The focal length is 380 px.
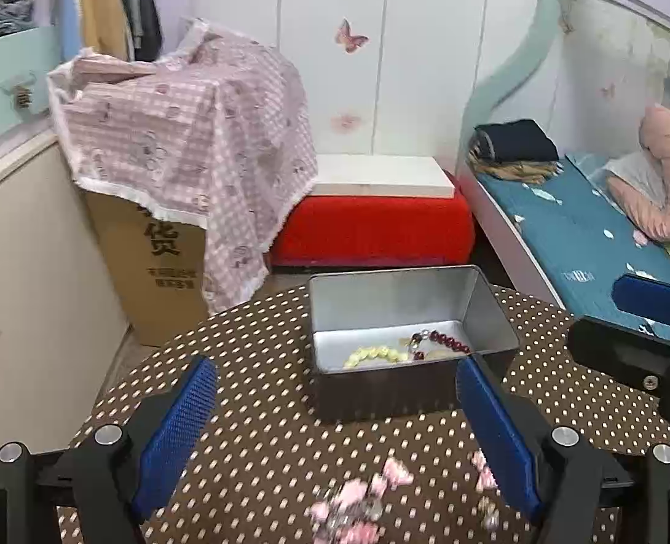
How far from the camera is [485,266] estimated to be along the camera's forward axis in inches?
61.18

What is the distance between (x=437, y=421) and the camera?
265mm

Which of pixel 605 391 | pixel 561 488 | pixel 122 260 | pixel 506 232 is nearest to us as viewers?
pixel 561 488

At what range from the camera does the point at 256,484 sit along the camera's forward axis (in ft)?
0.737

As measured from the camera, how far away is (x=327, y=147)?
1.532 meters

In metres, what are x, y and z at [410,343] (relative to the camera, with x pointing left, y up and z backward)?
(-0.066, -0.063, -0.325)

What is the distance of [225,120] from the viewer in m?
0.730

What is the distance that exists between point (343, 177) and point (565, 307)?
2.853 ft

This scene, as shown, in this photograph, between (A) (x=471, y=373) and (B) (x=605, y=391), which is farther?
(B) (x=605, y=391)

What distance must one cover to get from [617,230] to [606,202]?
9.15 inches

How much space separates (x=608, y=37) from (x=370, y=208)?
138.5 cm

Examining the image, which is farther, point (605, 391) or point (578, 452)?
point (605, 391)

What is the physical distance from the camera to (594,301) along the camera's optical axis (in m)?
0.782

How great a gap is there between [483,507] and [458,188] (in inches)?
57.91

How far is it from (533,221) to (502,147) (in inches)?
13.94

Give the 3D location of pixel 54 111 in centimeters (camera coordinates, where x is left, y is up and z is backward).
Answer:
(68.2, 38.1, -67.3)

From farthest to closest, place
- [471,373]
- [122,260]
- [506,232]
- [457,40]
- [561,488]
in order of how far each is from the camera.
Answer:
[457,40] > [506,232] > [122,260] > [471,373] > [561,488]

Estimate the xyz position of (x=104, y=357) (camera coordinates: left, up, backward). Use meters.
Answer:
(0.705, -0.265, -0.989)

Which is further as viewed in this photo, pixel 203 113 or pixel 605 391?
pixel 203 113

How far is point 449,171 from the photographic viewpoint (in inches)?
62.69

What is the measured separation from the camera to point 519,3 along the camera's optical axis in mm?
1110

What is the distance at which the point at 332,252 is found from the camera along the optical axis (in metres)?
1.421

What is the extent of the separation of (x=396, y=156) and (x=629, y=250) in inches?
39.25
